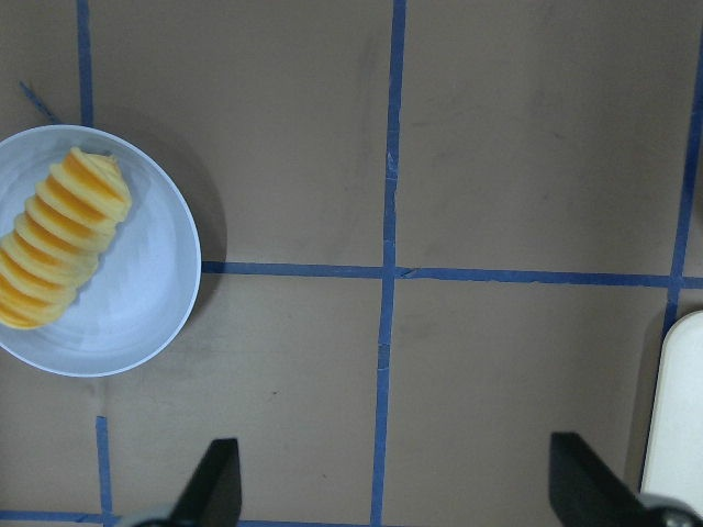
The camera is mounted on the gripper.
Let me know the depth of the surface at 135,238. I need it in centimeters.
About 41.6 cm from the camera.

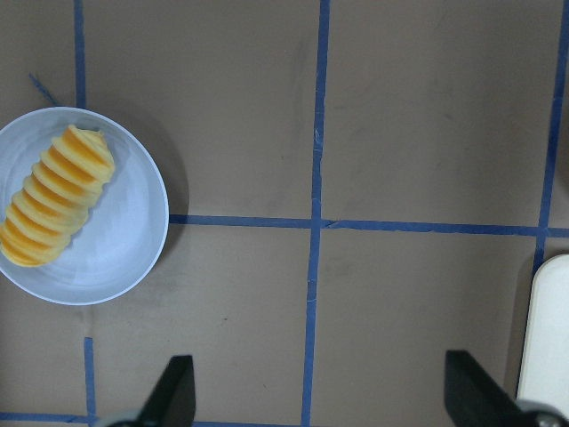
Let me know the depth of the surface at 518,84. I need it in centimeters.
About 41.1 cm from the camera.

